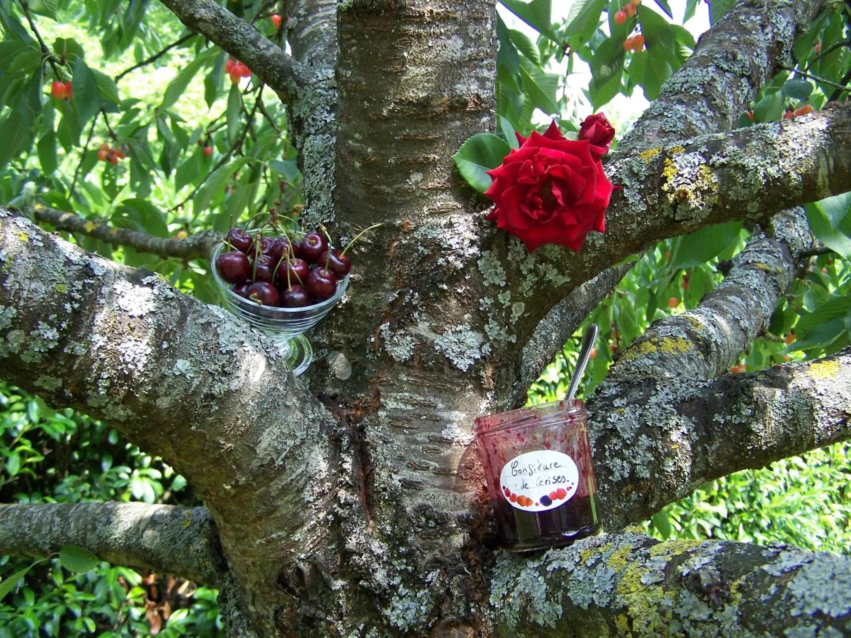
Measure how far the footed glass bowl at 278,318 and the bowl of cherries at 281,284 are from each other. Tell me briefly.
Approximately 28mm.
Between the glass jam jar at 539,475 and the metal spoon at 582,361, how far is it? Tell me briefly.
approx 117mm
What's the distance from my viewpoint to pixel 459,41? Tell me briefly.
Around 923mm.
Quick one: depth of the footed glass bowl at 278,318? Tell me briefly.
Estimated at 860mm.
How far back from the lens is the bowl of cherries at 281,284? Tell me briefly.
The camera is 870mm from the bowl of cherries at 281,284.
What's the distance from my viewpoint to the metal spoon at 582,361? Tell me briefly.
It's about 894mm away.
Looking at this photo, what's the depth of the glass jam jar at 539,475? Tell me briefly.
Depth: 818mm.
